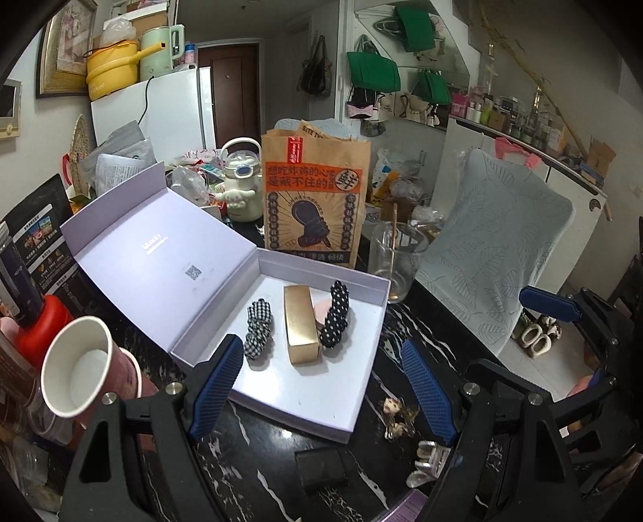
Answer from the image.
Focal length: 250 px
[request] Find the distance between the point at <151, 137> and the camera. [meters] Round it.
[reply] approx. 0.68 m
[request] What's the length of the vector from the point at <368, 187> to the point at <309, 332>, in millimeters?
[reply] approx. 2131 mm
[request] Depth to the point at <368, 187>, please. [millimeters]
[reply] approx. 2181 mm
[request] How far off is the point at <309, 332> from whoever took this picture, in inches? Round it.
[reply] approx. 11 in
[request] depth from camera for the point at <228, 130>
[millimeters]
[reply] approx. 3120 mm
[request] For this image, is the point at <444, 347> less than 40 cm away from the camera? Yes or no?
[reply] yes
